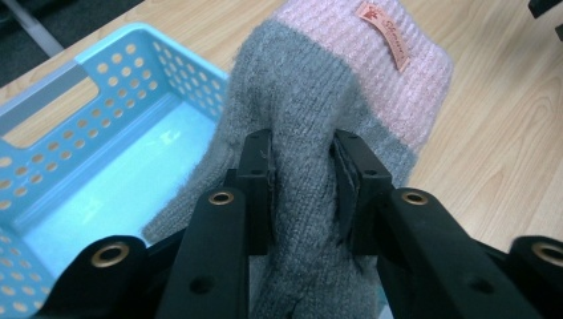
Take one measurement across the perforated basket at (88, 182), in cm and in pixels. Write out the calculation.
Actual span ≈ 14.6 cm
Edges: (34, 86), (140, 233)
Span in the image = √((140 - 34)² + (233 - 86)²) = 181 px
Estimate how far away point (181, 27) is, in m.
0.378
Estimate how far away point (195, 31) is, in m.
0.374
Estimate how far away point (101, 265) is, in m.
0.055
